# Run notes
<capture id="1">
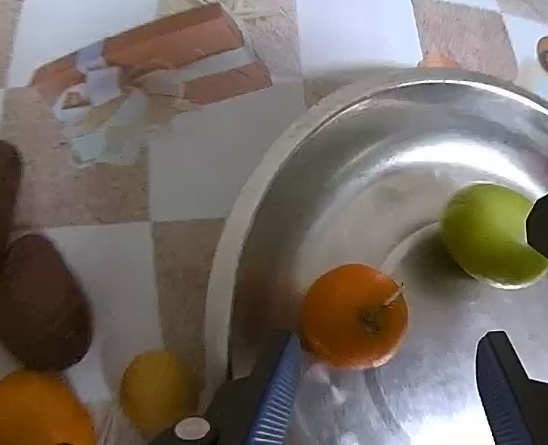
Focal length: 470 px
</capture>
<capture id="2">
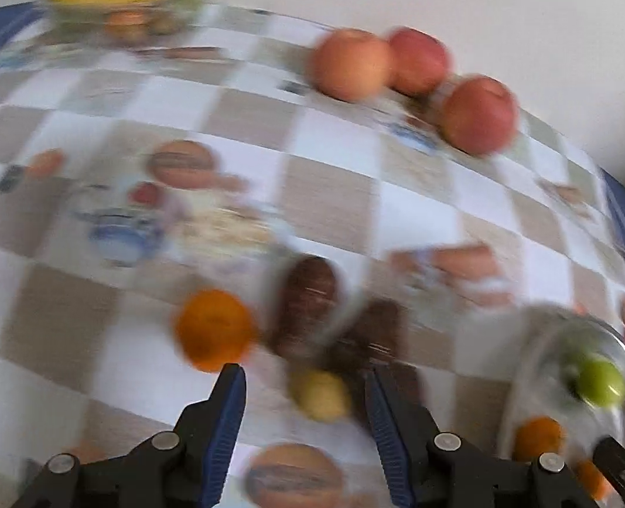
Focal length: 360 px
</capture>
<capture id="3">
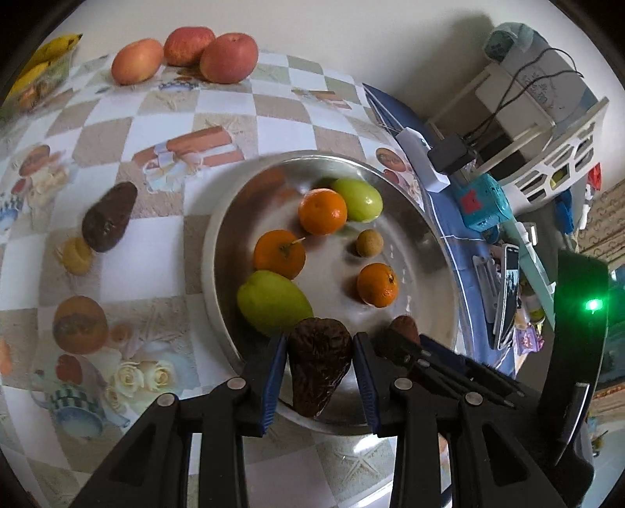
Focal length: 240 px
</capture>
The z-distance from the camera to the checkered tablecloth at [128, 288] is 0.123 meters.
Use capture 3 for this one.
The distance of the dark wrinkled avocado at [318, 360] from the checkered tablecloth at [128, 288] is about 0.130 meters.
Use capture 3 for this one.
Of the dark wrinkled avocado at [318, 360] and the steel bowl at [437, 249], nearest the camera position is the dark wrinkled avocado.
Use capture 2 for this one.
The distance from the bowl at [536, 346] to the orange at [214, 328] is 0.187 meters.
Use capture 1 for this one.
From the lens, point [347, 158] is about 0.178 meters away.
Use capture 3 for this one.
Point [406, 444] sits 0.051 meters from the camera.
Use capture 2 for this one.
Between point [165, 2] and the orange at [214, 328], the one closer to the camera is the orange at [214, 328].
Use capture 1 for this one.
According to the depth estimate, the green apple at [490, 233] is 0.155 meters from the camera.
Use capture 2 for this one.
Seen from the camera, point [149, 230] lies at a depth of 0.195 meters.
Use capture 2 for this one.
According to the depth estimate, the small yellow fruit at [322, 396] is 0.155 meters from the camera.
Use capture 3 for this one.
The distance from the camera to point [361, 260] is 0.216 meters.
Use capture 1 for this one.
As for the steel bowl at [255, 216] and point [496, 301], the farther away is point [496, 301].
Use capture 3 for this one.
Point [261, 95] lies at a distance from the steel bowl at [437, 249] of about 0.276 meters.
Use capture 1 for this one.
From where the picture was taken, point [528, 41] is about 0.236 meters away.
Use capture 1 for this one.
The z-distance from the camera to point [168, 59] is 0.184 meters.
